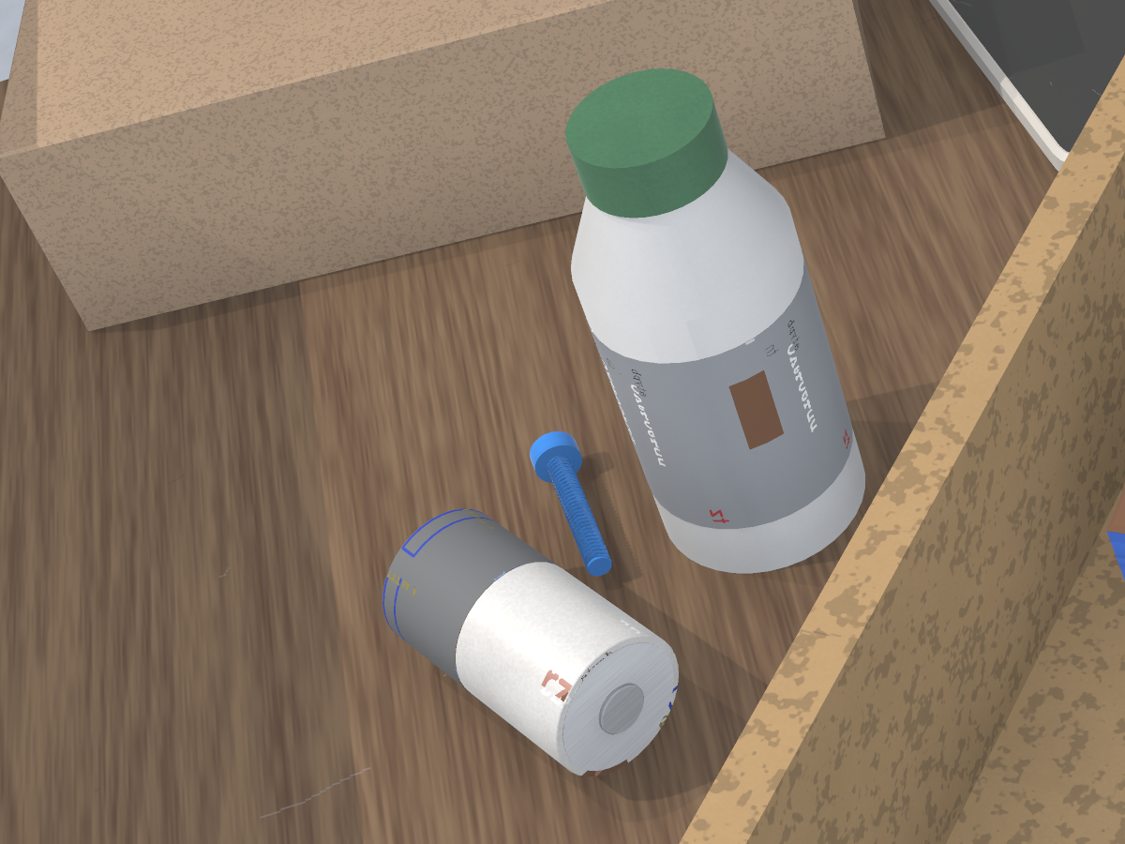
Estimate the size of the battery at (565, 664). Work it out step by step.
Actual span ~ 6.8 cm
Endpoints: (407, 540), (654, 735)
Span in the image = sqrt((654 - 407)**2 + (735 - 540)**2) = 315 px
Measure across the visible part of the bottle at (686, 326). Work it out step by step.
Actual span ~ 4.6 cm
Endpoints: (600, 355), (811, 285)
Span in the image = sqrt((811 - 600)**2 + (355 - 285)**2) = 222 px
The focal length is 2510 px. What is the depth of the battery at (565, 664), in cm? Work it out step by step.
Distance from the camera = focal length * actual span / span in the image = 2510 * 6.8 / 315 = 54.2 cm
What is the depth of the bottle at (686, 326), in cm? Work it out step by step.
Distance from the camera = focal length * actual span / span in the image = 2510 * 4.6 / 222 = 52.0 cm
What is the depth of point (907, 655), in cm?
45.3
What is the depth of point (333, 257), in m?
0.664
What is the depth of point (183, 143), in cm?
63.6
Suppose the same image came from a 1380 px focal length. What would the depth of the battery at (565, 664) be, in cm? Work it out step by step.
Distance from the camera = focal length * actual span / span in the image = 1380 * 6.8 / 315 = 29.8 cm
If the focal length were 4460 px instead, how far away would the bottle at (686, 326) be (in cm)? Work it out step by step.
Distance from the camera = focal length * actual span / span in the image = 4460 * 4.6 / 222 = 92.4 cm
